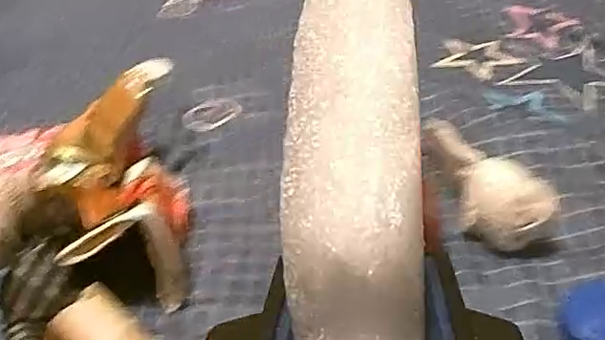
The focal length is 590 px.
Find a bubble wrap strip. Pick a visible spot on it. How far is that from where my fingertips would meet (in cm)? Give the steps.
Where the fingertips would meet: at (363, 287), depth ~ 13.1 cm
Bubble wrap strip: at (351, 190), depth ~ 10.8 cm
Ahead = object depth - fingertip depth = 10.8 - 13.1 = -2.3 cm
Right of the fingertips ~ -0.2 cm
Down from the fingertips ~ -2.4 cm
Distance = sqrt(ahead**2 + right**2 + down**2) = sqrt((-2.3)**2 + (-0.2)**2 + (-2.4)**2) = 3.3 cm
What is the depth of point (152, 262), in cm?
28.0
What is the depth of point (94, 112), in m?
0.327
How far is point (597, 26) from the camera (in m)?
0.557
